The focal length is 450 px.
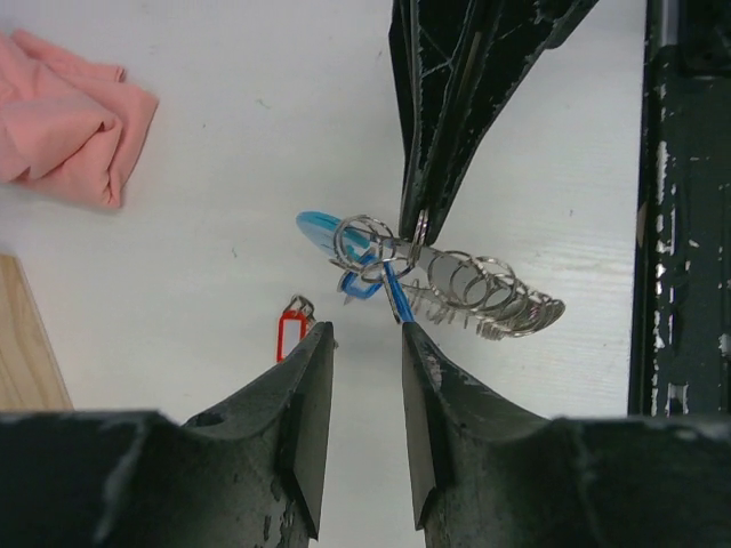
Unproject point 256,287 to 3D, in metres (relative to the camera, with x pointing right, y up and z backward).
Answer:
(-0.094, -0.011, -0.361)

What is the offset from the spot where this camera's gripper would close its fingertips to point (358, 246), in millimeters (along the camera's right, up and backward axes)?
(-3, 29, -17)

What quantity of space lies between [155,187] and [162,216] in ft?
0.096

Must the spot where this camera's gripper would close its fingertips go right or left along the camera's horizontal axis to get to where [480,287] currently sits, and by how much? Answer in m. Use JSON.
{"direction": "right", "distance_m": 0.039}

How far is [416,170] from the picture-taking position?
0.426 ft

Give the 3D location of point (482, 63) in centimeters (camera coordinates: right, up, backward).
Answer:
(2.7, 5.1, -10.8)

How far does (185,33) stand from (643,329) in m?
0.469

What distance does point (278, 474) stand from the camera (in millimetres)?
62

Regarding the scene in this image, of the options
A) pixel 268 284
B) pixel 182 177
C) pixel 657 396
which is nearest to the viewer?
pixel 657 396

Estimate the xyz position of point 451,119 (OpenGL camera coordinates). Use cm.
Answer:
(2.1, 4.1, -11.8)

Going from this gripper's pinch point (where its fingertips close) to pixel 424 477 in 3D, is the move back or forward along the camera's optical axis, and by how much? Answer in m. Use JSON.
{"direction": "back", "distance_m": 0.063}

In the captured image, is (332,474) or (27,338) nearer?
(332,474)

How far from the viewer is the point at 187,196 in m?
0.390

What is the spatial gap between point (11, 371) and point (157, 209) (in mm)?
169

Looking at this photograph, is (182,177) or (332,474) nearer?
(332,474)

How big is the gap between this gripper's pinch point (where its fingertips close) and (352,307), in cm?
19.3

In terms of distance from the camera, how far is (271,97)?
391 millimetres

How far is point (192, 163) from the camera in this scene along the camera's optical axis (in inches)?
15.56

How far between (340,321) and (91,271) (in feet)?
0.778

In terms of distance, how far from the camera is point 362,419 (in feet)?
1.067

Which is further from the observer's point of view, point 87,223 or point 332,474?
point 87,223

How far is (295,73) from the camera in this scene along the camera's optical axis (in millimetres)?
391

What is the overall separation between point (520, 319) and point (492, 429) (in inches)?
4.05

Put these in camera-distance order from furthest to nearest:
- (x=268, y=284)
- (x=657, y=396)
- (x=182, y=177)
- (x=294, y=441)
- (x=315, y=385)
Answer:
(x=182, y=177), (x=268, y=284), (x=657, y=396), (x=315, y=385), (x=294, y=441)

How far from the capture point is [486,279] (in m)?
0.148

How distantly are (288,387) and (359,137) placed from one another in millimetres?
308

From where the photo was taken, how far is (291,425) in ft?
0.240
